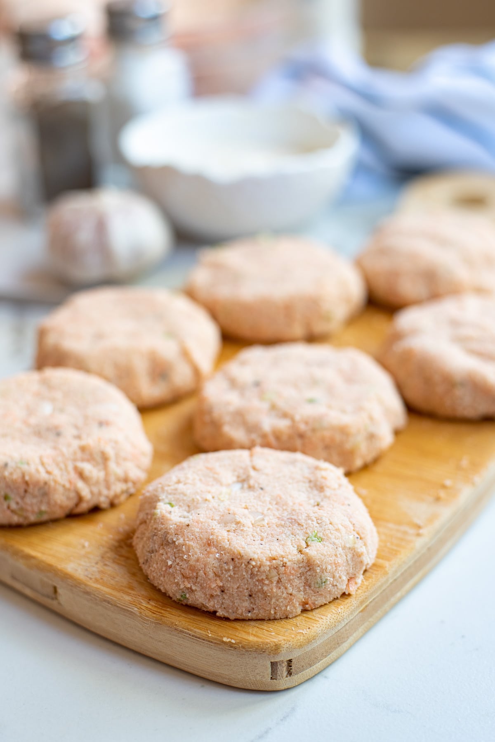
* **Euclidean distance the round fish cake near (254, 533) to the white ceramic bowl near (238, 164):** 28.1 centimeters
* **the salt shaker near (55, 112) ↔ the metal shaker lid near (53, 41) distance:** 3.8 centimeters
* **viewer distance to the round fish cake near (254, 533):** 42.6 centimeters
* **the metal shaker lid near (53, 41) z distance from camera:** 63.2 centimeters
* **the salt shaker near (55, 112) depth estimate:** 65.2 centimeters
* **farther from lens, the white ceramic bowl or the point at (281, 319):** the white ceramic bowl
